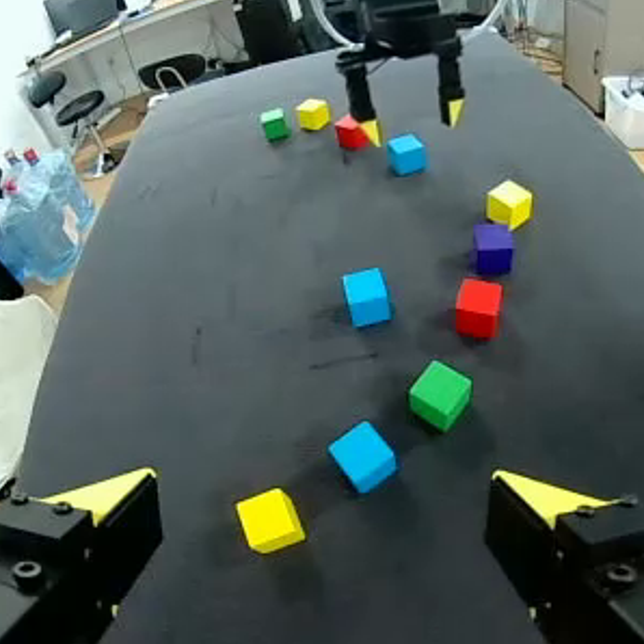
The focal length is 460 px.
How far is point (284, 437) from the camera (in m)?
0.32
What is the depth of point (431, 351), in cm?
33.6
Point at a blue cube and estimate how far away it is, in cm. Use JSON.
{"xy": [359, 452], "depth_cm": 26.9}
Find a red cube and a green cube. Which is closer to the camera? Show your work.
Red cube: pixel (480, 297), depth ≈ 31.9 cm
Green cube: pixel (441, 390), depth ≈ 28.3 cm
Comparison: 28.3 < 31.9
Closer to the camera: green cube
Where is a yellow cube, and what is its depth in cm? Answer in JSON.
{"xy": [269, 517], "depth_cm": 25.3}
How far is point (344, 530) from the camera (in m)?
0.27
